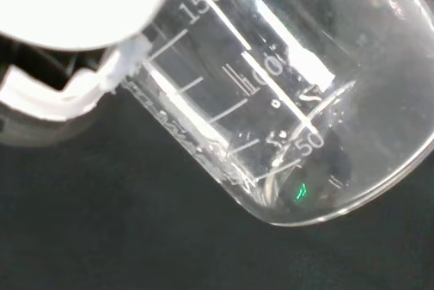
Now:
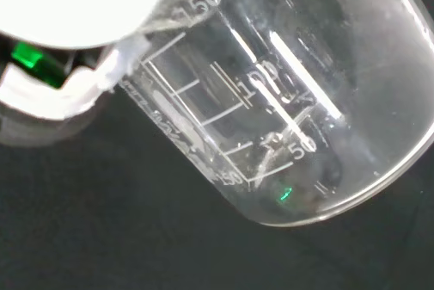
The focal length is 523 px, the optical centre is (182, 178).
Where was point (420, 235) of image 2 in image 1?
out of view
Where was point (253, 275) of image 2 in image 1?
out of view
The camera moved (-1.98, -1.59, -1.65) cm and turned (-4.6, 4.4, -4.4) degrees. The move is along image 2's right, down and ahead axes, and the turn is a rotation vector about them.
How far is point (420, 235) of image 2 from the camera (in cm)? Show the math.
Same point in image 1: out of view, so can't triangulate
Depth: about 33.8 cm
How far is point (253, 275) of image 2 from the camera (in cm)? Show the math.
Same point in image 1: out of view, so can't triangulate
Depth: about 29.4 cm
